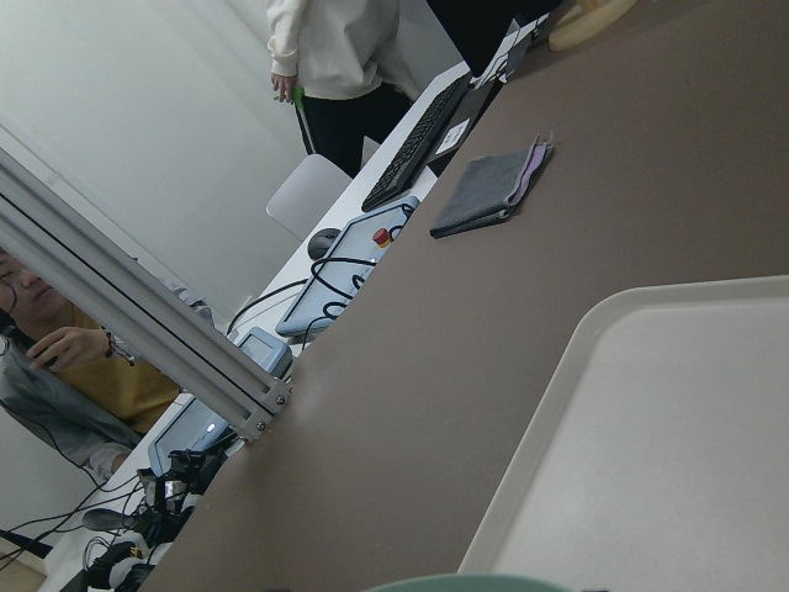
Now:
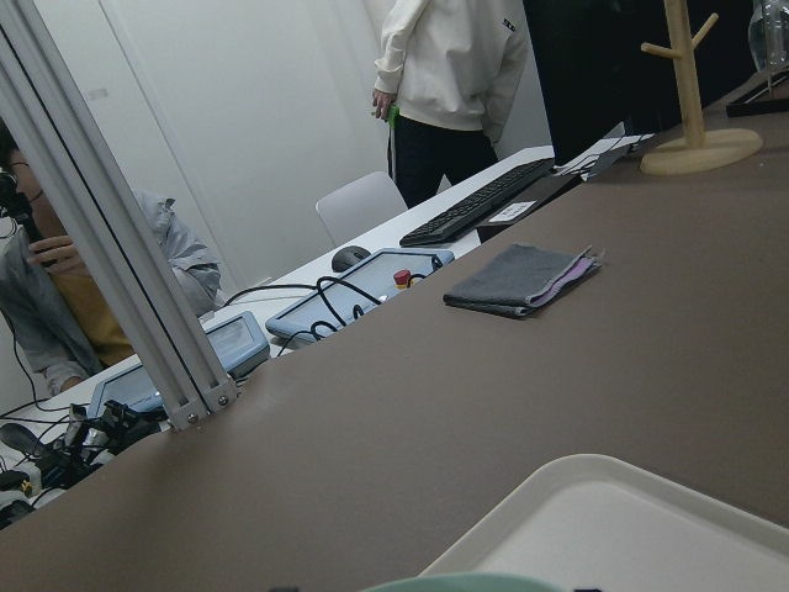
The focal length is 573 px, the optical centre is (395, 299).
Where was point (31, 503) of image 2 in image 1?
[146, 563]
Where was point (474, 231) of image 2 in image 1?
[425, 169]
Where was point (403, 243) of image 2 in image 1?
[366, 208]
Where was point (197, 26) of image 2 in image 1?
[79, 88]
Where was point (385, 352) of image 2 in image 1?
[401, 299]
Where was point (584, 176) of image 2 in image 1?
[503, 78]
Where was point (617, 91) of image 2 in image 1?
out of view
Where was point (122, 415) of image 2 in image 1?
[189, 458]
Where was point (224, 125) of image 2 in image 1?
[146, 171]
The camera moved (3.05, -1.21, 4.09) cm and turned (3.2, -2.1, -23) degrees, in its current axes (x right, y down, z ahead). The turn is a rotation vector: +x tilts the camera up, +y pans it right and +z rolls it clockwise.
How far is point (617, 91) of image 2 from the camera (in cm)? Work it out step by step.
In image 1: out of view, so can't triangulate
Estimated depth: about 98.7 cm
